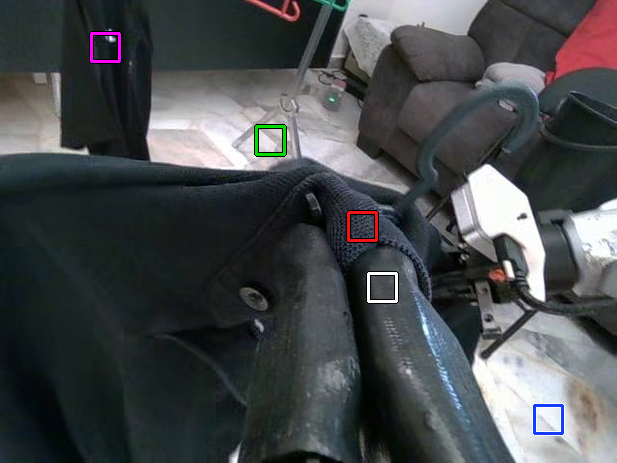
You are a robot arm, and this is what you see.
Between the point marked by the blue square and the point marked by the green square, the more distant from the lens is the point marked by the green square.
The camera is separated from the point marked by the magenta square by 60 cm.
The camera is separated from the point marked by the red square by 8 cm.
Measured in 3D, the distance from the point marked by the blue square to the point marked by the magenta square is 123 cm.
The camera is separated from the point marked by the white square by 7 cm.
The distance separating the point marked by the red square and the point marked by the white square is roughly 2 cm.
